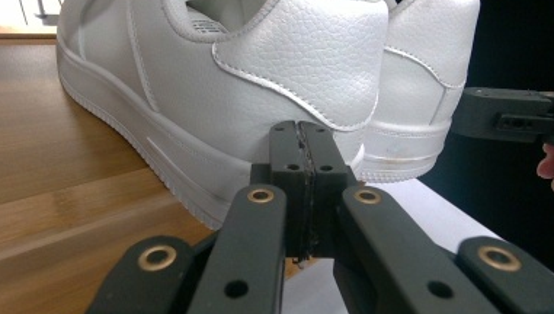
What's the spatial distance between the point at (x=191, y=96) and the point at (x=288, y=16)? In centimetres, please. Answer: About 5.0 centimetres
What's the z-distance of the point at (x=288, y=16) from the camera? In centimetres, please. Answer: About 11.1 centimetres
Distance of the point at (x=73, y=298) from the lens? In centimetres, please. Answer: About 27.6 centimetres
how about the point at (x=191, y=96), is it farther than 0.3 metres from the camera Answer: No
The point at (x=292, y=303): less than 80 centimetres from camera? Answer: Yes
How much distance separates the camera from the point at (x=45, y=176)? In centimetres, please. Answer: About 14.3 centimetres
